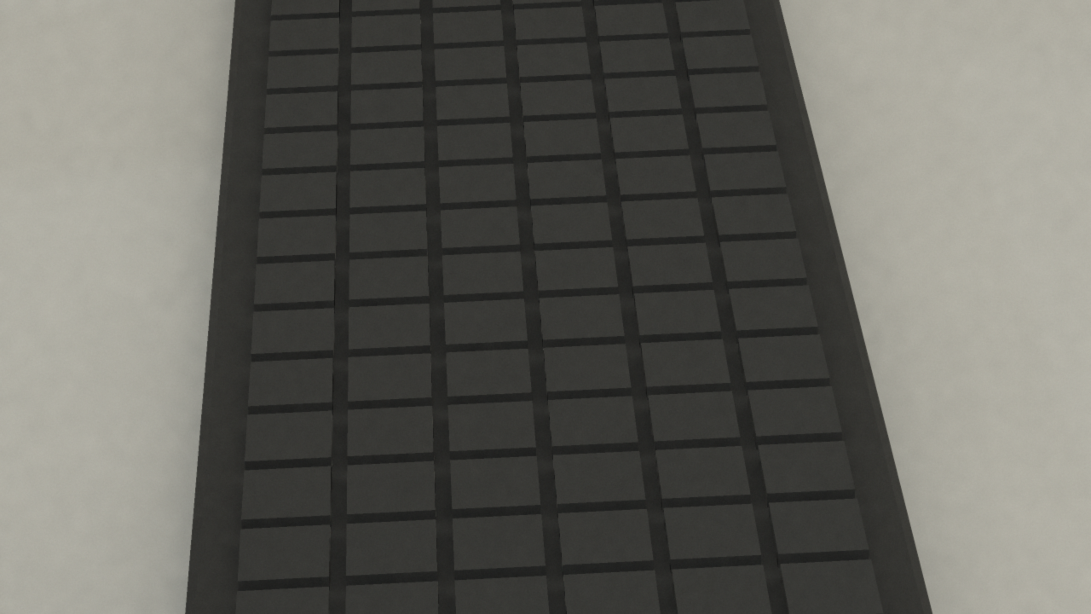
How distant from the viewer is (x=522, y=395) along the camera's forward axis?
0.623 metres

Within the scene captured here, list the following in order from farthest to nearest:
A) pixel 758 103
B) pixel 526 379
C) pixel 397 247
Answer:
pixel 758 103 → pixel 397 247 → pixel 526 379

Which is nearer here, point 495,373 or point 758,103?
point 495,373

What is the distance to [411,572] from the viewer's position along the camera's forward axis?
57.3cm

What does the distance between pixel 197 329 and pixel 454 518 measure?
0.110 m

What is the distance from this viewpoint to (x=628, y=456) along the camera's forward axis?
1.978 ft

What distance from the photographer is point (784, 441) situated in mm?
608

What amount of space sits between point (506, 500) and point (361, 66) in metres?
0.180

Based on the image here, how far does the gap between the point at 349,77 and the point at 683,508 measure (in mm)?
194

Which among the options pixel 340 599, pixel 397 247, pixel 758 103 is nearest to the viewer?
pixel 340 599

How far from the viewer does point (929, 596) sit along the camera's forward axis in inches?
23.29

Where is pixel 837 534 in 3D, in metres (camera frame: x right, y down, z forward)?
(0.052, 0.040, 0.580)

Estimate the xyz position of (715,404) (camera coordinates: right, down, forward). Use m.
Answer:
(0.032, 0.018, 0.617)

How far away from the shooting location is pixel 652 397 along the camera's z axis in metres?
0.620

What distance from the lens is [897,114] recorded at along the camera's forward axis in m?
0.753

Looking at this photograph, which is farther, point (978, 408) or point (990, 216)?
point (990, 216)

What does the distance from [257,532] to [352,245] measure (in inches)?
4.08

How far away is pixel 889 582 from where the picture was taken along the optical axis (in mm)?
572

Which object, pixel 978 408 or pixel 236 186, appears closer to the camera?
pixel 978 408

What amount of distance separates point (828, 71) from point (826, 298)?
13.0cm

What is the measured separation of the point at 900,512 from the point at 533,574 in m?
0.069

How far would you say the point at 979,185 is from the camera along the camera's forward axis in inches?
28.45

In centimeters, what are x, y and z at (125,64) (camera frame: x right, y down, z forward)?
(-10.1, -5.8, 78.6)
